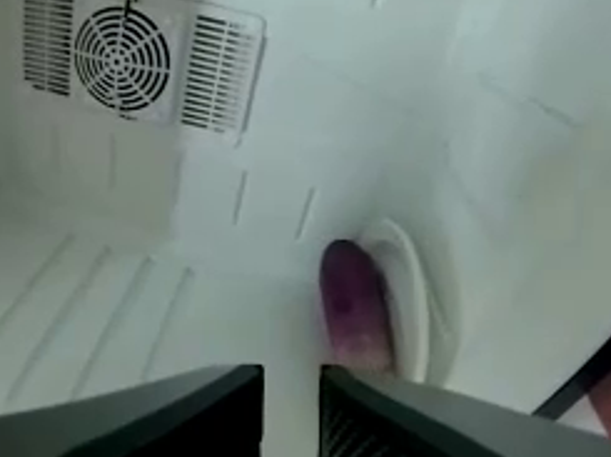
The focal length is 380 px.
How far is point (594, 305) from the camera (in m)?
0.12
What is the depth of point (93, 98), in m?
0.29
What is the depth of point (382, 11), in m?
0.25
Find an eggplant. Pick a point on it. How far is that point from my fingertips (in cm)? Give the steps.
Where the fingertips would meet: at (272, 368), depth ≈ 10.7 cm
Eggplant: at (352, 293), depth ≈ 28.6 cm
Ahead = object depth - fingertip depth = 28.6 - 10.7 = 17.9 cm
Right of the fingertips ≈ 5.1 cm
Down from the fingertips ≈ 2.7 cm
Straight-line distance = sqrt(ahead^2 + right^2 + down^2) = sqrt(17.9^2 + 5.1^2 + 2.7^2) = 18.8 cm
